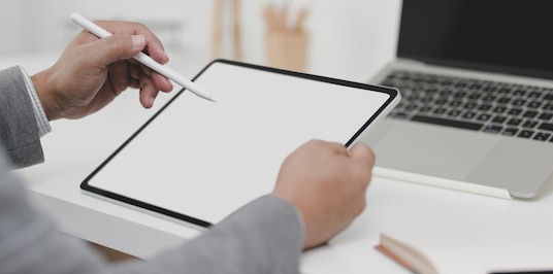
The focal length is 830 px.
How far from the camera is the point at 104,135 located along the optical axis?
106cm

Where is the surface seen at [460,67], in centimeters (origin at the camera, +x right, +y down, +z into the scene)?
(26, -10, 116)

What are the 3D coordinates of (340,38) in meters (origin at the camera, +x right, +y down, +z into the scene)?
(0.14, -0.22, 1.85)

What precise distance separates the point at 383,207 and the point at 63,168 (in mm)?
361

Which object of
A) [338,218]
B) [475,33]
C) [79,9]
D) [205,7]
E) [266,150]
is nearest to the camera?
[338,218]

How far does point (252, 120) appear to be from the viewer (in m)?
0.83

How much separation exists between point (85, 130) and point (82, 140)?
54 mm

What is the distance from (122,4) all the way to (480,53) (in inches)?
57.6

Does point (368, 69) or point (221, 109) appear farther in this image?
point (368, 69)

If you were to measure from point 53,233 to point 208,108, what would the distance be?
0.41 meters

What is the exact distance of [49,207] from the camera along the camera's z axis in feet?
2.71

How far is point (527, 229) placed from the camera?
2.29 ft

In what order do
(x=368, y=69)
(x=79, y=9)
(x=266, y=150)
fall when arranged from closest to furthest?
(x=266, y=150), (x=368, y=69), (x=79, y=9)

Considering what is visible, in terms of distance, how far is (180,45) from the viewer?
2.18m

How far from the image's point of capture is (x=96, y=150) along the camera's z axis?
995 millimetres

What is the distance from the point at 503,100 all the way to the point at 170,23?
48.0 inches

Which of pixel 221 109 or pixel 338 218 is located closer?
pixel 338 218

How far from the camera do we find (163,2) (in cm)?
226

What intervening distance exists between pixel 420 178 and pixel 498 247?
242 mm

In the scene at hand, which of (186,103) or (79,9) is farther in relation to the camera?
(79,9)

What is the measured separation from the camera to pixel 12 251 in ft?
1.46

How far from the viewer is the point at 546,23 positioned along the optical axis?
1098 mm

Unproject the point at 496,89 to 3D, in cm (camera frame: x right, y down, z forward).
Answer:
(29, -6, 107)
